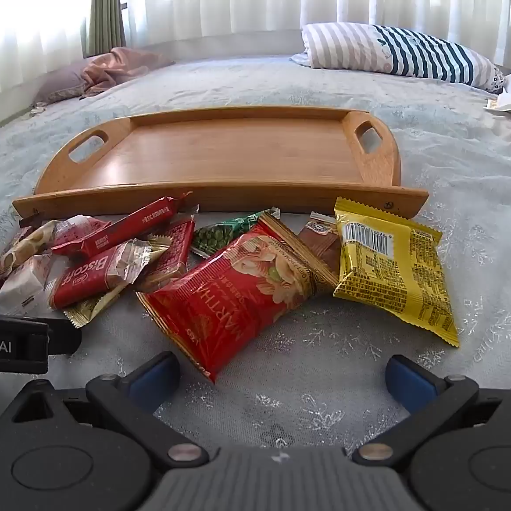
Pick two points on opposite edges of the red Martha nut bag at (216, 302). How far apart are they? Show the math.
Actual size ≈ 7.2 cm
Edges: (174, 341), (283, 243)
Size in pixels = √((283 − 174)² + (341 − 243)²) = 147 px
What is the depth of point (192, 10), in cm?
123.9
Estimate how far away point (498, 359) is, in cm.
14.1
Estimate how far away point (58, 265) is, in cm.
19.9
